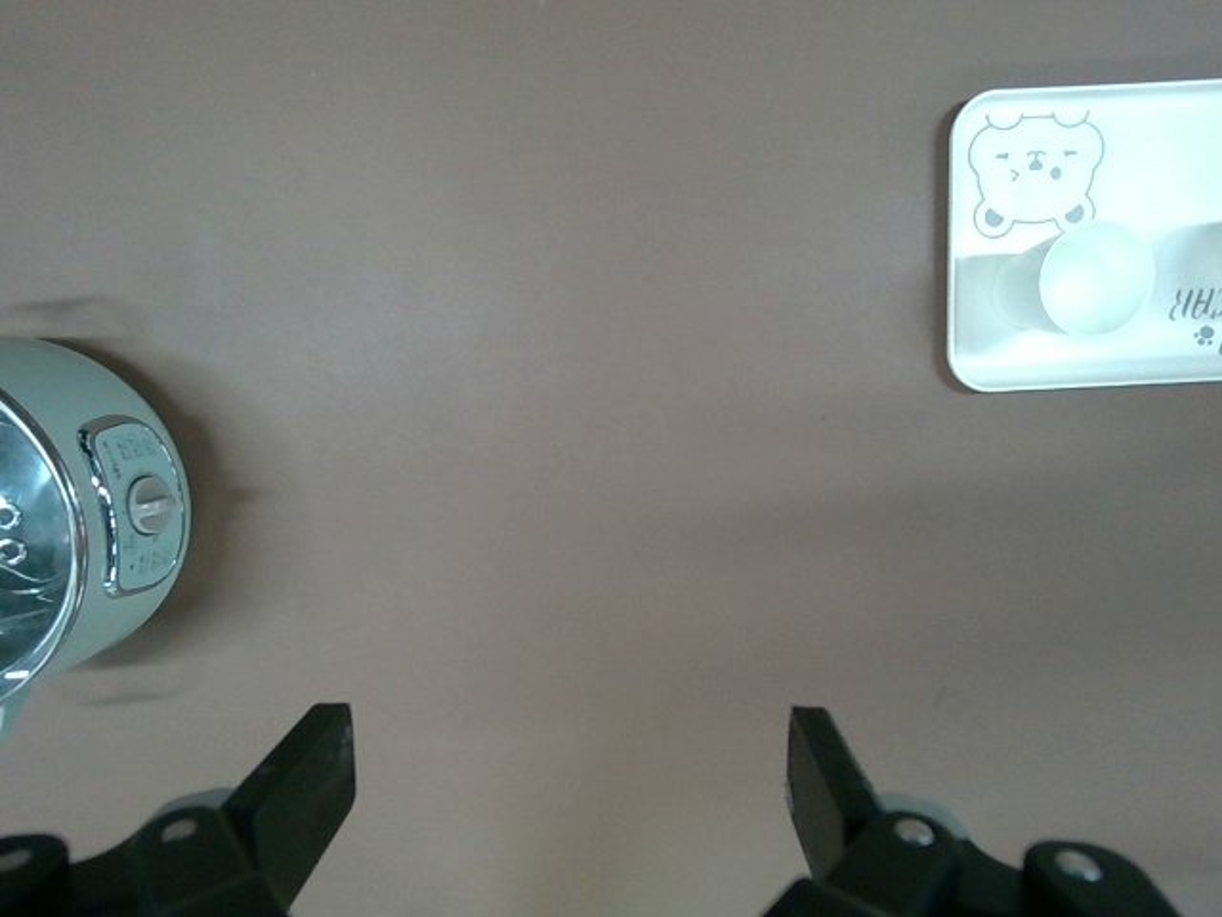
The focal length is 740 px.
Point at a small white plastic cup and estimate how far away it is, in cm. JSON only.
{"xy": [1083, 281], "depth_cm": 50.3}
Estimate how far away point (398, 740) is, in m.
0.615
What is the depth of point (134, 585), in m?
0.500
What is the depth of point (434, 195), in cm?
55.4
